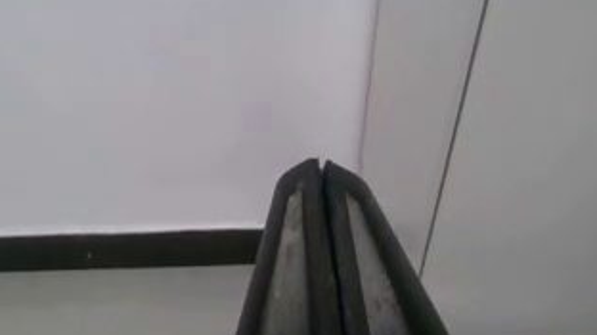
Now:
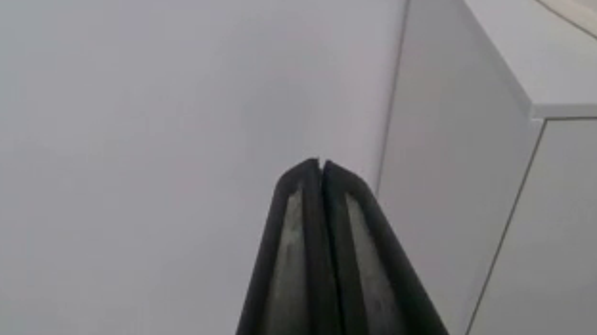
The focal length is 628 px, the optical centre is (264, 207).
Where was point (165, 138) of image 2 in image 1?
out of view
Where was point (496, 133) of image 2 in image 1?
out of view
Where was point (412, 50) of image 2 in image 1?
out of view
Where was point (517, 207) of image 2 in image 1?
out of view
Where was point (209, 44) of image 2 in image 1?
out of view
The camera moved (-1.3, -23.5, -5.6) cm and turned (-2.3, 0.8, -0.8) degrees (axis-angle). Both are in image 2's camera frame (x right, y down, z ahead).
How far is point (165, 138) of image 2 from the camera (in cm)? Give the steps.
Same point in image 1: out of view, so can't triangulate
Depth by eye ~ 60.5 cm
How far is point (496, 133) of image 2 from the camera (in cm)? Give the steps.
Same point in image 1: out of view, so can't triangulate
Depth by eye ~ 35.8 cm
